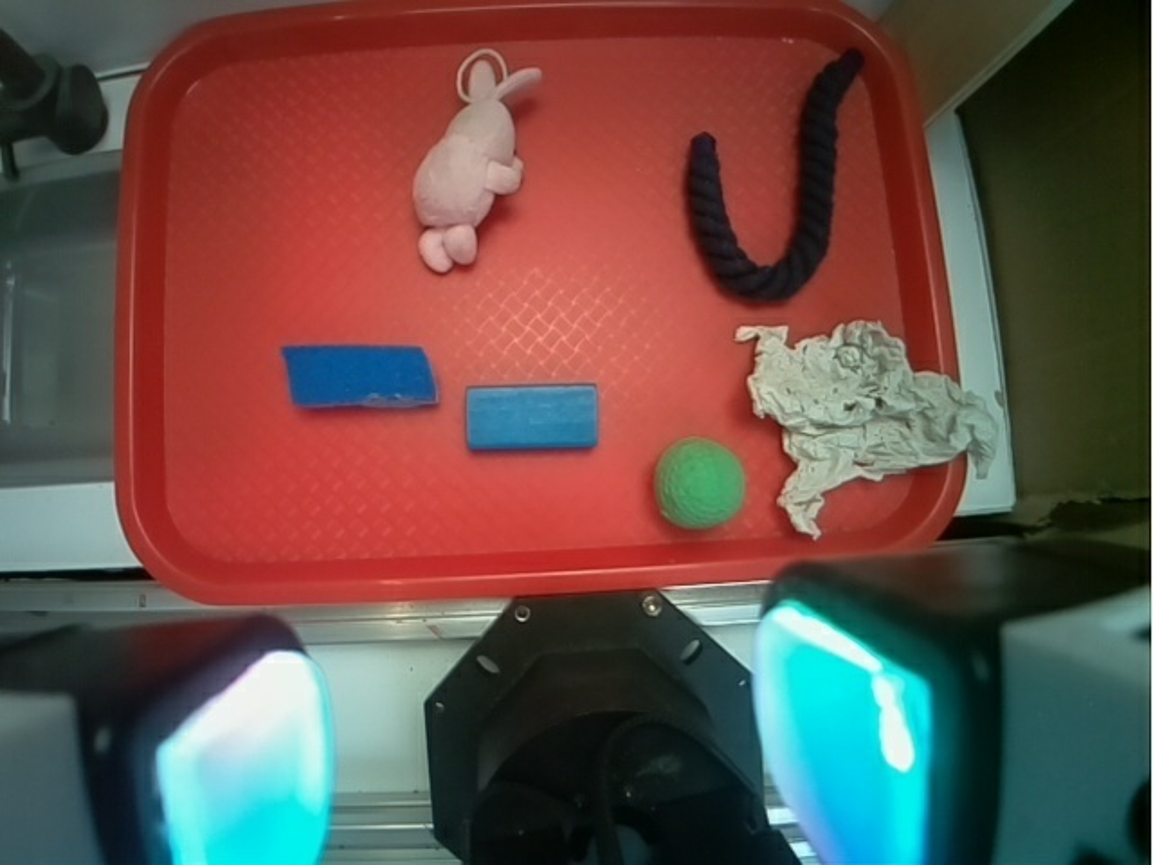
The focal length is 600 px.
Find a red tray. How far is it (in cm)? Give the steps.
Position in the image: (233, 543)
Edges: (117, 309), (944, 281)
Span in pixels = √((944 − 117)² + (309 − 281)²) = 827 px
Actual span ≈ 39.9 cm
Depth = focal length × actual span ÷ span in pixels = 600 × 39.9 ÷ 827 = 28.9 cm
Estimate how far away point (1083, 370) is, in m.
0.250
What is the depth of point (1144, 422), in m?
0.220
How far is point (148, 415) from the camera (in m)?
0.276
